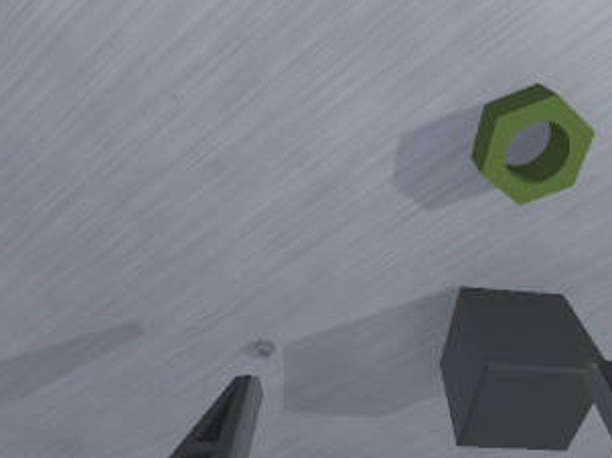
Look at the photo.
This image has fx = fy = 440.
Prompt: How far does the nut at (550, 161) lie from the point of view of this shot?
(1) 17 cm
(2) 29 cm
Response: 1

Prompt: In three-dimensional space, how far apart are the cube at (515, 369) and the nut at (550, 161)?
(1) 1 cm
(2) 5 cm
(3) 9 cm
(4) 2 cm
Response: 3

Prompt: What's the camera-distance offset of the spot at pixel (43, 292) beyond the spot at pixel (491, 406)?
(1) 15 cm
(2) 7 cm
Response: 2

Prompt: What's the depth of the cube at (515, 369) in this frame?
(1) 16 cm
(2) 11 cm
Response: 1

